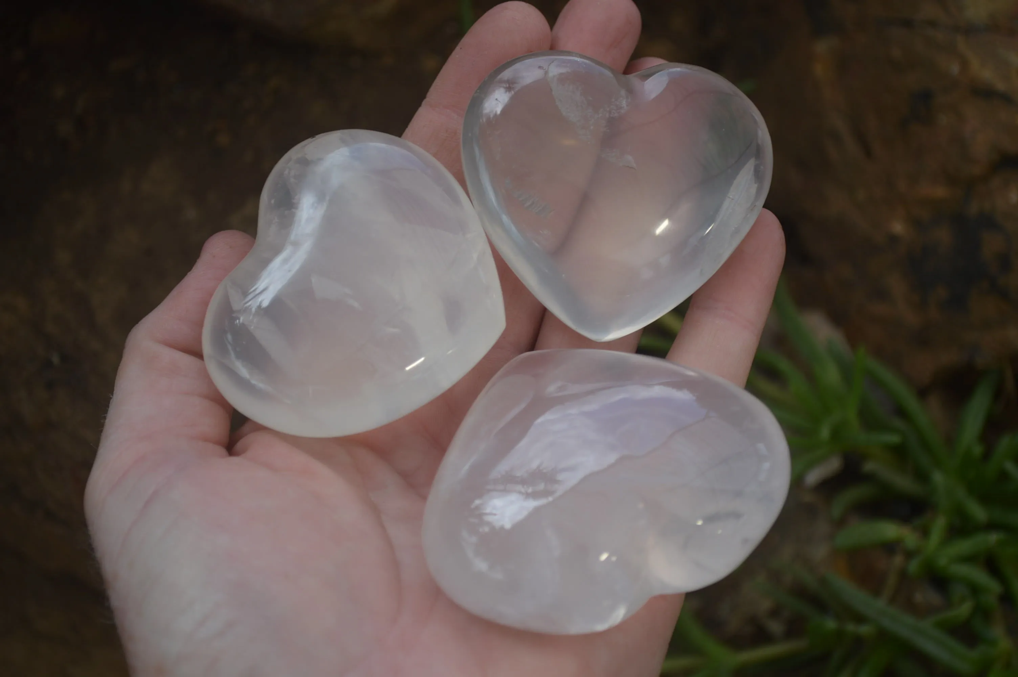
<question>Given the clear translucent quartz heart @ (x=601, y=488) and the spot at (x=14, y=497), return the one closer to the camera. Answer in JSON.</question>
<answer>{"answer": "clear translucent quartz heart @ (x=601, y=488)"}</answer>
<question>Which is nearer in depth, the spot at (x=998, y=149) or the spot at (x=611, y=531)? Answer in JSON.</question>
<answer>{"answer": "spot at (x=611, y=531)"}</answer>
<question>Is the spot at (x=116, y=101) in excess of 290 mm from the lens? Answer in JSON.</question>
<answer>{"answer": true}</answer>
